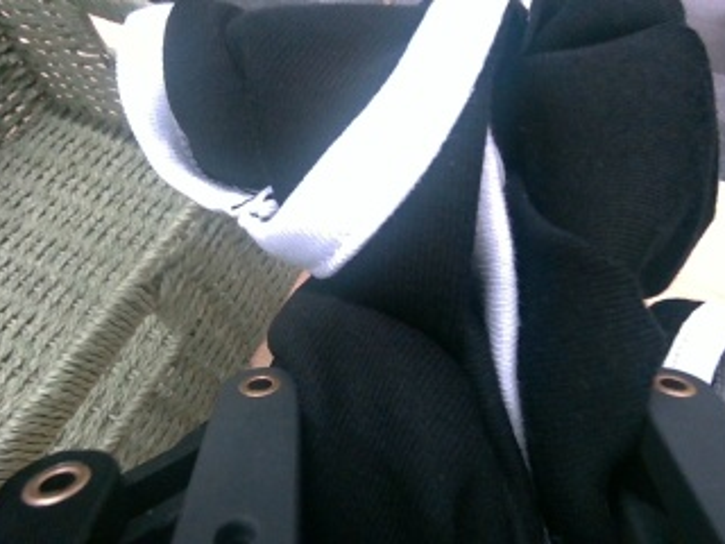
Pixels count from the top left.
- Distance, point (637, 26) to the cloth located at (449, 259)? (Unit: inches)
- 2.0 in.
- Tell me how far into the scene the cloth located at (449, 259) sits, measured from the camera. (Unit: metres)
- 0.065 m.
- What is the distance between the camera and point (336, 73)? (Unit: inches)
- 2.7 in.
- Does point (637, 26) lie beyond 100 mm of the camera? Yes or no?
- No.
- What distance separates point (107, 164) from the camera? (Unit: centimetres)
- 36.9 cm.
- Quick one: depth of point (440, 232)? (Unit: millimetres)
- 65 mm.
